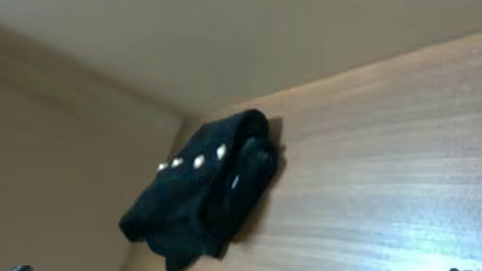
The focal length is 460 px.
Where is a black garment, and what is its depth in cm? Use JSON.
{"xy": [186, 216], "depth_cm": 71.0}
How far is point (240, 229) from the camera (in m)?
0.682
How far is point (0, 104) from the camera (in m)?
0.976
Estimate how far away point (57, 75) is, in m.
1.024
